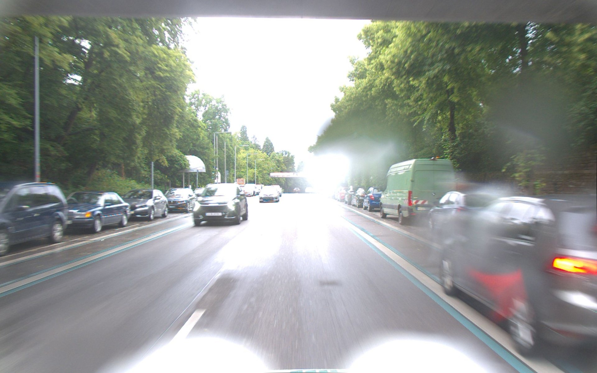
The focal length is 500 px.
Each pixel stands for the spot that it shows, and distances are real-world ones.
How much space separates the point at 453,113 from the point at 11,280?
829 inches

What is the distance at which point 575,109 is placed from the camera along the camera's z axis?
20650 mm

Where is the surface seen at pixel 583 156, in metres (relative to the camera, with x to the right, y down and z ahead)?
(13.11, -1.21, 23.47)

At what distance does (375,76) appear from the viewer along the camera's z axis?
33.9 metres

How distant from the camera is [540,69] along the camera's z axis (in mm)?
15010

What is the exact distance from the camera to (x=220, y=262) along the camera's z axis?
1019 centimetres

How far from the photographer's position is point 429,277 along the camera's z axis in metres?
8.70

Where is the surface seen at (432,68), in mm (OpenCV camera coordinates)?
(4510, -3860, 17617)

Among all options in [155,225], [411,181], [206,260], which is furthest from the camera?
[155,225]

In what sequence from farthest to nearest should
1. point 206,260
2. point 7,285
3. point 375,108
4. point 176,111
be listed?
point 375,108, point 176,111, point 206,260, point 7,285

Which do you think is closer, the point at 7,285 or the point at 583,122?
the point at 7,285

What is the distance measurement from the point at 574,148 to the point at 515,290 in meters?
22.6

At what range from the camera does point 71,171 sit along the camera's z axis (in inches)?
1166

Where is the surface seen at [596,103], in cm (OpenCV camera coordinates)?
(1220, -319, 2092)

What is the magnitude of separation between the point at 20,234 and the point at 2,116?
6378mm

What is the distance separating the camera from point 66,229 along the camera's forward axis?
15483mm

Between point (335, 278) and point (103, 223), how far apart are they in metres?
12.3

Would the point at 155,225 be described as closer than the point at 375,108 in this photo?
Yes

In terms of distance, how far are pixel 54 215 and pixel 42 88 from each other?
9802mm

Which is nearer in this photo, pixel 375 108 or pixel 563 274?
pixel 563 274

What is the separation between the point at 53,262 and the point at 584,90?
74.3ft

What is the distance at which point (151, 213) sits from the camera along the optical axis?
23.8 metres

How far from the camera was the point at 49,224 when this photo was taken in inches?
558
